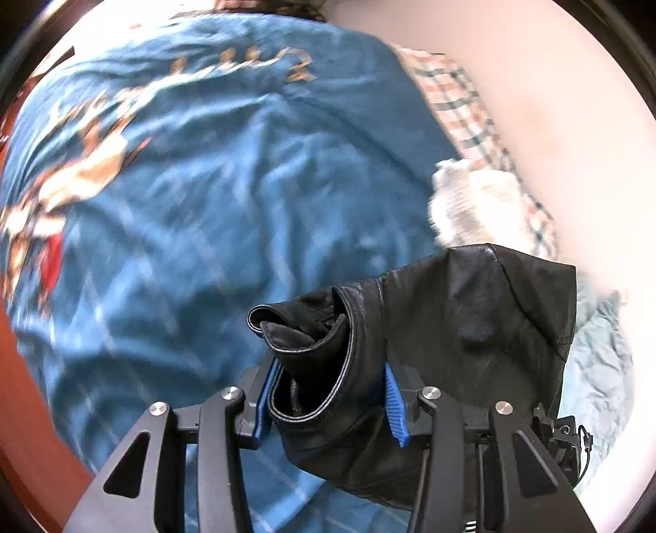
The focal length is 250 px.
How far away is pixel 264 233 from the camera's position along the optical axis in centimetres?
28.2

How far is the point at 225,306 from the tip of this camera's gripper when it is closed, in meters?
0.160

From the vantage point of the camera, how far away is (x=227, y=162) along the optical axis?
26.9 centimetres

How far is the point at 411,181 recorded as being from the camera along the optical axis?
1.445ft

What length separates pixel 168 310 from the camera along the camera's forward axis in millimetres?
215

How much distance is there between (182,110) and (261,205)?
0.189m

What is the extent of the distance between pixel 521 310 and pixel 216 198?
1.139 feet

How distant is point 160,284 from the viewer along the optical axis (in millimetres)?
214

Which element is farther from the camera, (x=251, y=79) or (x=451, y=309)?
(x=251, y=79)

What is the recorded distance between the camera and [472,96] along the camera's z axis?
762 millimetres

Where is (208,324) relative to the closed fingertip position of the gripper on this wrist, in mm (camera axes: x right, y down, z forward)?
(-125, 12, 105)

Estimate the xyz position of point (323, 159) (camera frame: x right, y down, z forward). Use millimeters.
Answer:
(-11, -177, 344)

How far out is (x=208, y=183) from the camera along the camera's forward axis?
25.4 cm

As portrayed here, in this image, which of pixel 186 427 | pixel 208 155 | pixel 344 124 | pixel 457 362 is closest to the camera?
pixel 186 427

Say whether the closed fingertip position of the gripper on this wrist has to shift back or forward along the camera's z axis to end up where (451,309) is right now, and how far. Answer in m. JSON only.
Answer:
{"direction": "forward", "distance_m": 0.060}

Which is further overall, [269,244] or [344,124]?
[344,124]

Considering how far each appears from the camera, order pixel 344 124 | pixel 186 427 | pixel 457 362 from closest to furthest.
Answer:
pixel 186 427, pixel 457 362, pixel 344 124

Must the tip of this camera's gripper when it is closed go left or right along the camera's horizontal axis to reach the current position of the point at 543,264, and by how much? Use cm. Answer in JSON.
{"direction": "right", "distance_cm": 22.3}

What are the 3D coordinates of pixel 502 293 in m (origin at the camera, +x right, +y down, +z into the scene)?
(0.159, 0.013, 0.195)

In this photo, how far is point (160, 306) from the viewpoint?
0.211m

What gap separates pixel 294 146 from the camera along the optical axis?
0.322 metres

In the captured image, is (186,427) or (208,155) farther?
(208,155)

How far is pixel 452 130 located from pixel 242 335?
0.768 metres

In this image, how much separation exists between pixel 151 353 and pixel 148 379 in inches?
1.10

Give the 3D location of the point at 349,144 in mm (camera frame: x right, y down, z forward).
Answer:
(30, -224, 376)

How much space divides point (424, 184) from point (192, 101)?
442 mm

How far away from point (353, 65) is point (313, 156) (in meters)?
0.342
